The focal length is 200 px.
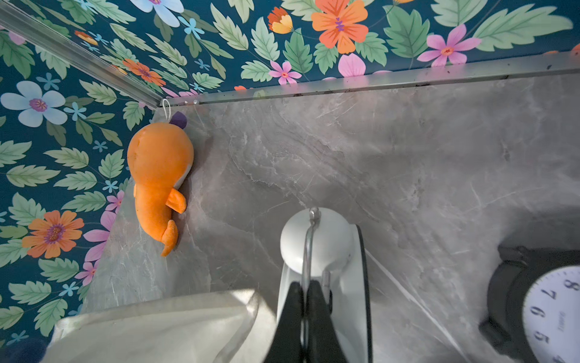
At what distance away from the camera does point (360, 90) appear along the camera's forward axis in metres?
0.306

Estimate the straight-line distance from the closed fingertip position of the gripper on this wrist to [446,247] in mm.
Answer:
187

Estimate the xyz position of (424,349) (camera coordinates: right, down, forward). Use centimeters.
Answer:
(12.0, 15.4, 19.4)

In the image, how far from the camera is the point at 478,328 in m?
0.182

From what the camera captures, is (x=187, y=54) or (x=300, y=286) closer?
(x=300, y=286)

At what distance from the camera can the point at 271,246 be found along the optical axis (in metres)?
0.295

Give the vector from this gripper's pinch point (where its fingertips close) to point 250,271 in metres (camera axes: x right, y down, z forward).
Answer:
(-0.072, 0.079, 0.205)

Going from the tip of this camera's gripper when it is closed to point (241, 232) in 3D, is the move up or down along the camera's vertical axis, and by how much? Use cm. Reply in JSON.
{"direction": "down", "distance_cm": 3.3}

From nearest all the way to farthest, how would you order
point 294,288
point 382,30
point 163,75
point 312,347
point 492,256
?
point 312,347 → point 294,288 → point 492,256 → point 382,30 → point 163,75

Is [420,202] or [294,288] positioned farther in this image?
[420,202]

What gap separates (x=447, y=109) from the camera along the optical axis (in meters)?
0.242

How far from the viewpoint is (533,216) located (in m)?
0.185

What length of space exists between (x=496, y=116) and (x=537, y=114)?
32 mm

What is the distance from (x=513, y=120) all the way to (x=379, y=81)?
0.507 feet

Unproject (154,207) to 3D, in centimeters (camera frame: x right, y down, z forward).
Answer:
(-26.3, 5.2, 36.8)

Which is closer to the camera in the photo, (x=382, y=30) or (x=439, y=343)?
(x=439, y=343)

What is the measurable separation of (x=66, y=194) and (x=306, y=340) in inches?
28.24

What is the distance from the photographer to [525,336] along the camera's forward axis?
0.474 feet

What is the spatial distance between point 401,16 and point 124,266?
0.639m

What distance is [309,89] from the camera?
0.348m

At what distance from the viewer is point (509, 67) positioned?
8.81 inches

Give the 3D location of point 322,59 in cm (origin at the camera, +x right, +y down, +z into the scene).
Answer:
(3.5, -16.2, 29.9)

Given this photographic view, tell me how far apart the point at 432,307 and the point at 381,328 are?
54 mm

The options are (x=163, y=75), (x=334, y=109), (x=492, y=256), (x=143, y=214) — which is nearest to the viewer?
(x=492, y=256)

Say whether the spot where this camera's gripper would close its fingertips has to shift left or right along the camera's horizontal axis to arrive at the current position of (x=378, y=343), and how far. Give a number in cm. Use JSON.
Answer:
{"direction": "right", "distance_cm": 8.1}

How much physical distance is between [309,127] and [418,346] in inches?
10.93

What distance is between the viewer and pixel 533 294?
14.4 cm
